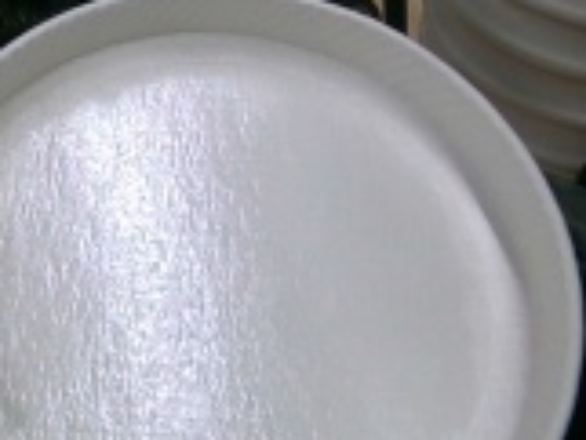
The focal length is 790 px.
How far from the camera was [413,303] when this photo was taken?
79 millimetres

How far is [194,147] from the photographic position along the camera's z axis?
0.264 ft

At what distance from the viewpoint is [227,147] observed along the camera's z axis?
8.1 centimetres

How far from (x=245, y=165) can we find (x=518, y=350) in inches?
1.20

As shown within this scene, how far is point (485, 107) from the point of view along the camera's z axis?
84 millimetres

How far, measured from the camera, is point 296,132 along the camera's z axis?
0.274 feet

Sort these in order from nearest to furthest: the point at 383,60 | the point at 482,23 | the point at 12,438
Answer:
1. the point at 12,438
2. the point at 383,60
3. the point at 482,23

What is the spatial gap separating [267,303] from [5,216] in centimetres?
2.6

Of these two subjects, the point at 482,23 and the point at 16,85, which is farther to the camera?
the point at 482,23

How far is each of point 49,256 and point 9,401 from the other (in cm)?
1.4

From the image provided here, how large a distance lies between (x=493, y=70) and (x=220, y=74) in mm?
124

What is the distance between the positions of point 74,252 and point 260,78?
28 millimetres

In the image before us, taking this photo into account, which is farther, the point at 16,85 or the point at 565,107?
the point at 565,107

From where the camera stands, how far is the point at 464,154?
85 mm

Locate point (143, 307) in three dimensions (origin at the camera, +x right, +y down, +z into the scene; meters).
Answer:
(-0.014, 0.008, 0.073)

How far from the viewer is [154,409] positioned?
69 mm

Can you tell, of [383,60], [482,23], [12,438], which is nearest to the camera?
[12,438]

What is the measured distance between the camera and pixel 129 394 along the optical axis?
0.069m

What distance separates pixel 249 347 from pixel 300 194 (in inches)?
0.65

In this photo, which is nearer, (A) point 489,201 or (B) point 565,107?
(A) point 489,201

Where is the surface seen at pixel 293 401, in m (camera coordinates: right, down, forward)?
(0.000, 0.016, 0.072)

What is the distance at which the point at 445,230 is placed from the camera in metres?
0.083

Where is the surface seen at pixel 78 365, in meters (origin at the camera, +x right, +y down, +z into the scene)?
(-0.019, 0.013, 0.069)
